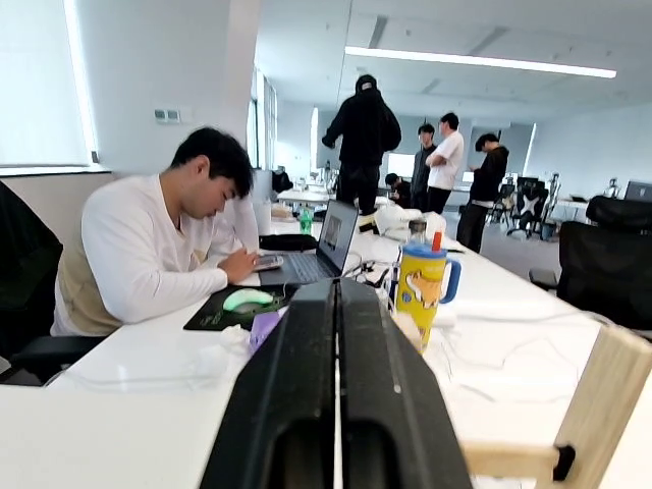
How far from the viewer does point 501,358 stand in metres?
0.606

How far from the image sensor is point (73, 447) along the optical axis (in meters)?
0.366

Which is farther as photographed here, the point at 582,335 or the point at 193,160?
the point at 193,160

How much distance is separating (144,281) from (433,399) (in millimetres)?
730

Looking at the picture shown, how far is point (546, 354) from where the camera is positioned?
62.9cm

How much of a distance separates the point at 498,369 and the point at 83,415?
0.663m

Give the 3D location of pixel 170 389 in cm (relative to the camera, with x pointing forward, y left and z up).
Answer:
(47.4, 24.9, -18.9)

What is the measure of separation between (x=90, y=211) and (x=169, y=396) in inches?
20.43

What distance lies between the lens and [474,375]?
0.551 m

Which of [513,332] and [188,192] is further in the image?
[188,192]

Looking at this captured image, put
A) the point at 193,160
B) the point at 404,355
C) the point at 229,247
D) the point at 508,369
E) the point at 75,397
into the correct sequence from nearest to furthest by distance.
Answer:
1. the point at 404,355
2. the point at 75,397
3. the point at 508,369
4. the point at 193,160
5. the point at 229,247

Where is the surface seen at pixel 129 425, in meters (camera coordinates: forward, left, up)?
(0.406, 0.267, -0.209)

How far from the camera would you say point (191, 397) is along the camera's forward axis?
46.0 cm

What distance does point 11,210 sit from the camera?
0.953 metres

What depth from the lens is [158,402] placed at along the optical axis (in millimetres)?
447

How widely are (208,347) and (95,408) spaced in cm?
16.6

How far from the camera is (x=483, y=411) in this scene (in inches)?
18.26
